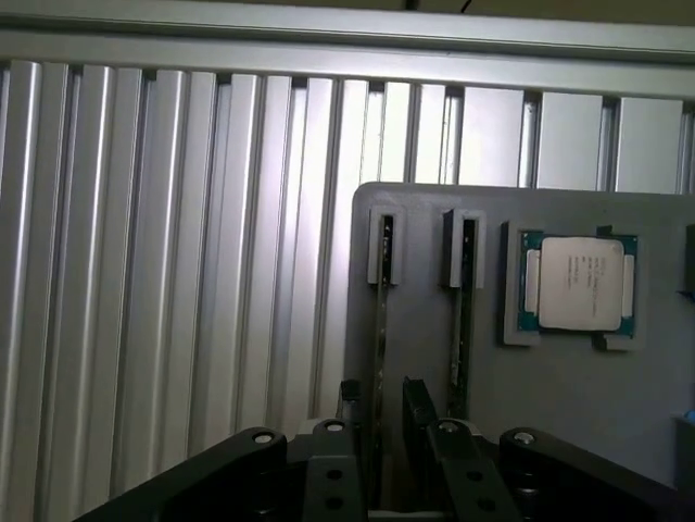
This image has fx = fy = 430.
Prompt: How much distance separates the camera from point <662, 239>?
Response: Looking through the camera, point <662, 239> is about 205 mm away.

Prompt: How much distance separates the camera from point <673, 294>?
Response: Looking through the camera, point <673, 294> is about 204 mm away.

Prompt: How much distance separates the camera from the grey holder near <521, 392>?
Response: Looking through the camera, the grey holder near <521, 392> is about 206 mm away.

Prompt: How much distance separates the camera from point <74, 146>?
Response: Looking through the camera, point <74, 146> is about 226 mm away.

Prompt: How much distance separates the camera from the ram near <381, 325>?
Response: Looking through the camera, the ram near <381, 325> is about 197 mm away.

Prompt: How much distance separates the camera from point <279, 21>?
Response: Looking through the camera, point <279, 21> is about 218 mm away.

